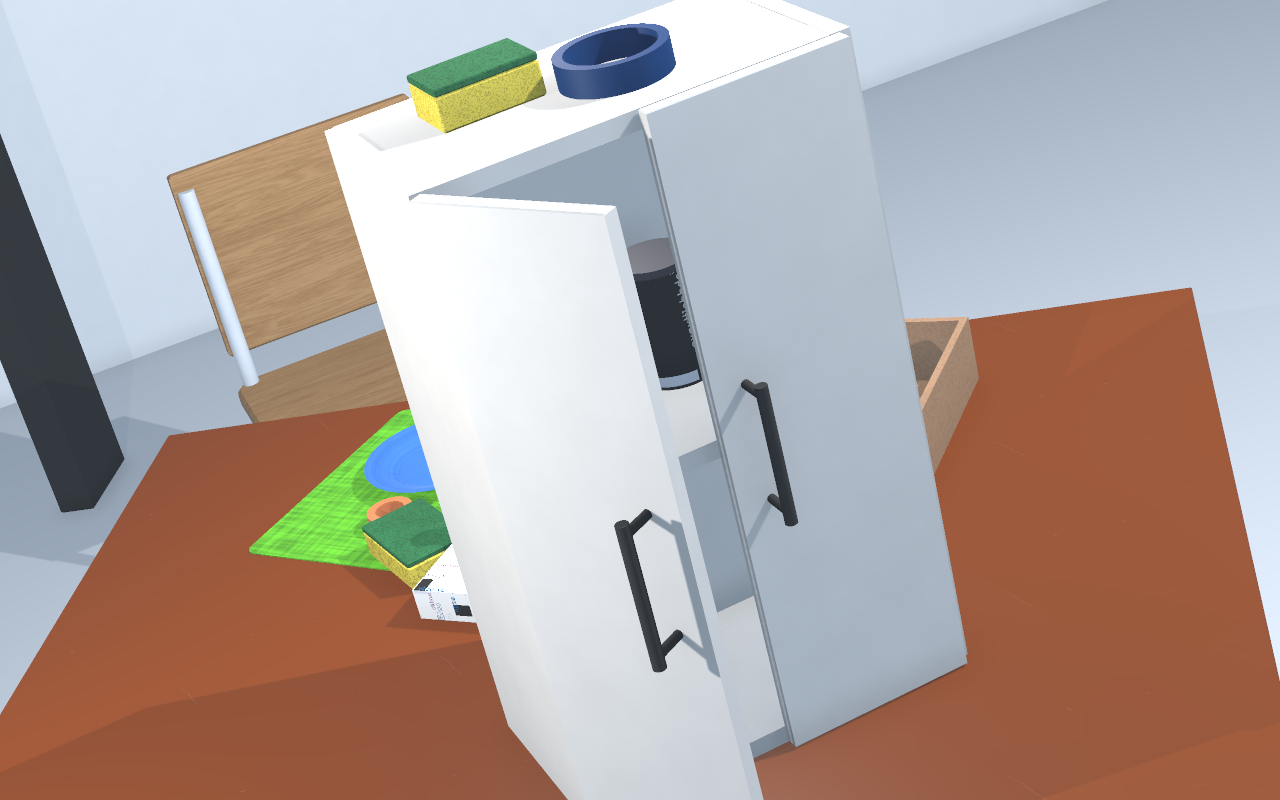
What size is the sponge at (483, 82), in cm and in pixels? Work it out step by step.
True size ≈ 10.0 cm
Edge pixels: (415, 108), (538, 62)
Size in the image = sqrt((538 - 415)^2 + (108 - 62)^2) = 131 px
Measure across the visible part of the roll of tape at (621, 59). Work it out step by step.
True size ≈ 9.1 cm
Edge pixels: (555, 76), (671, 47)
Size in the image = sqrt((671 - 555)^2 + (76 - 47)^2) = 120 px
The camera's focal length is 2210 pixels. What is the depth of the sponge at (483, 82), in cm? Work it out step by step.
Distance = focal length * true size / size in the image = 2210 * 10.0 / 131 = 168.7 cm
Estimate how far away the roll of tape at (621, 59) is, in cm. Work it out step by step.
Distance = focal length * true size / size in the image = 2210 * 9.1 / 120 = 167.6 cm
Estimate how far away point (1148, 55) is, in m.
5.413
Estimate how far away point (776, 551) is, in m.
1.806
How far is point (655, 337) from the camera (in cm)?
182.8
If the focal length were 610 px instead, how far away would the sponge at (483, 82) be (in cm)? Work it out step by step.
Distance = focal length * true size / size in the image = 610 * 10.0 / 131 = 46.6 cm
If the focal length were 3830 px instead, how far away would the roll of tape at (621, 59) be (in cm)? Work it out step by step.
Distance = focal length * true size / size in the image = 3830 * 9.1 / 120 = 290.4 cm
